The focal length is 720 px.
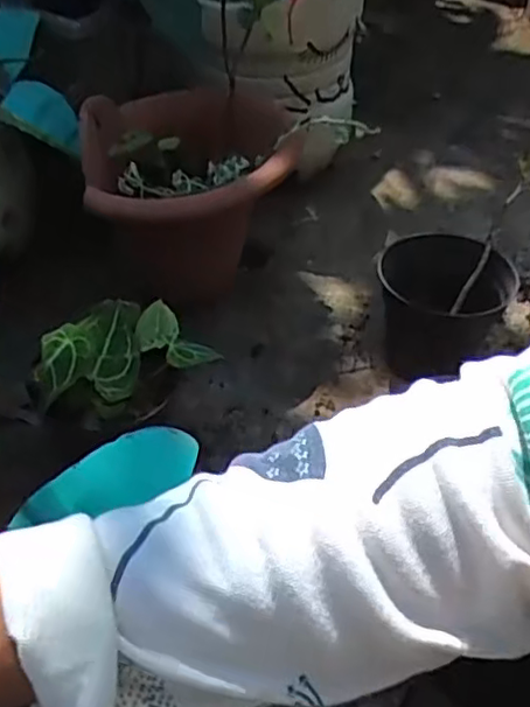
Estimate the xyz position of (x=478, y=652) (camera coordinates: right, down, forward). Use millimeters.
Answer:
(71, 101, 239)

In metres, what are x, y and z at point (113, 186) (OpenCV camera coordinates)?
(-0.160, -0.176, 0.768)

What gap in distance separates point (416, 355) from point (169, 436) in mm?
552

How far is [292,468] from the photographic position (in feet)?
0.767

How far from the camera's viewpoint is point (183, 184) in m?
0.732

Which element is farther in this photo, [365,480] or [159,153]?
[159,153]

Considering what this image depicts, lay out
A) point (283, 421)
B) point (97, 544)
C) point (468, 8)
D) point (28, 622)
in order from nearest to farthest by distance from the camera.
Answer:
point (28, 622) < point (97, 544) < point (283, 421) < point (468, 8)

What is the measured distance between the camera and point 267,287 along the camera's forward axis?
92.9cm

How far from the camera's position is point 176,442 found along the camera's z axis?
33.5 centimetres

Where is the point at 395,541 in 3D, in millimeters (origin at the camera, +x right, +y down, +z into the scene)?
(40, 59, 223)

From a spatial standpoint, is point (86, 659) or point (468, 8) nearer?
point (86, 659)

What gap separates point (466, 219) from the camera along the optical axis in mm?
1102

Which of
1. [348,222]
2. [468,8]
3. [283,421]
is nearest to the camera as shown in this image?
[283,421]

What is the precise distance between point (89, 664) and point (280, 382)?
2.088 ft

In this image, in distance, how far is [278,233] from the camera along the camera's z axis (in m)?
1.035

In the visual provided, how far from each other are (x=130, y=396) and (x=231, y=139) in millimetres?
386

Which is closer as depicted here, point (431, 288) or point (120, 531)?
point (120, 531)

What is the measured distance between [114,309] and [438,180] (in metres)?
0.634

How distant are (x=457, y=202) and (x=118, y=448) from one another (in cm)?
89.7

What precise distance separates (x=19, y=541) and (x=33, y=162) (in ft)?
2.497

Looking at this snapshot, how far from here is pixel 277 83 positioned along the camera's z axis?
3.132 feet

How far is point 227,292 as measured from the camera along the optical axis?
2.968 ft

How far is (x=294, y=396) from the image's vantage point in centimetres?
80.8
